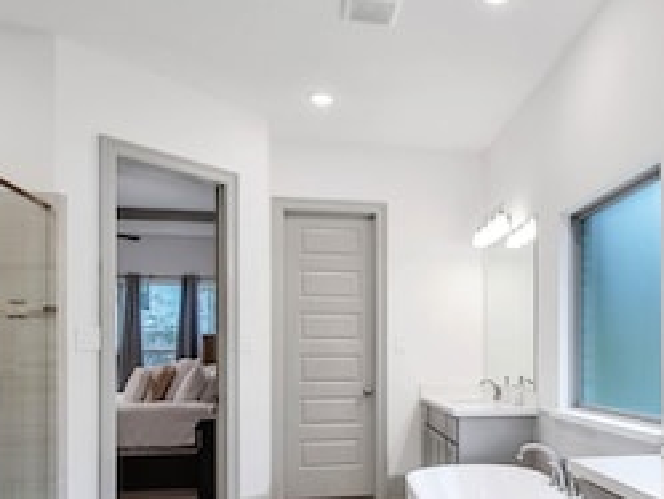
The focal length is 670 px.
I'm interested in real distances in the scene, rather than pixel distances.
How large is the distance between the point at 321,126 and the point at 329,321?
4.84 feet

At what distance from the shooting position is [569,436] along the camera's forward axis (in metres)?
3.31

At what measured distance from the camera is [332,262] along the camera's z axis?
5.52m

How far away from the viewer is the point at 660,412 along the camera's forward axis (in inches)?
101

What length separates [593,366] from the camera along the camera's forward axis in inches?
134

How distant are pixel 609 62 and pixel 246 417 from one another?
321 centimetres

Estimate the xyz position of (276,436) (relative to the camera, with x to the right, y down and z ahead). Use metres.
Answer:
(-0.39, 1.47, 5.24)

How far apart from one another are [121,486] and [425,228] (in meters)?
3.35

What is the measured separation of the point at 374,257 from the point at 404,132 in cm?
101

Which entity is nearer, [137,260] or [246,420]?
[246,420]

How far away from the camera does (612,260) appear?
3279mm

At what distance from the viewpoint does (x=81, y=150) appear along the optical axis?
4119 millimetres

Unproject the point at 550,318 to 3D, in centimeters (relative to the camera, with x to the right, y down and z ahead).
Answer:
(129, 41, 372)

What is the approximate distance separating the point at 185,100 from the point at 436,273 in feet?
7.15

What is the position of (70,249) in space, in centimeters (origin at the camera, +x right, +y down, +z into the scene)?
(-130, 5, 399)

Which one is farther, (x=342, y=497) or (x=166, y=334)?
(x=166, y=334)

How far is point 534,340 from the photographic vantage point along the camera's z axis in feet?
13.3

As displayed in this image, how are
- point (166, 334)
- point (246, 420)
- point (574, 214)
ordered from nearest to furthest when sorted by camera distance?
point (574, 214) → point (246, 420) → point (166, 334)

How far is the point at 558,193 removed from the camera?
3711 mm

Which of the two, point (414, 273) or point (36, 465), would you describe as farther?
point (414, 273)

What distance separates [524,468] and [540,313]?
959 mm

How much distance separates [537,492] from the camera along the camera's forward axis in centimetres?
329

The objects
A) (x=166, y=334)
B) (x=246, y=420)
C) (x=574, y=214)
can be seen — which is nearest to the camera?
(x=574, y=214)
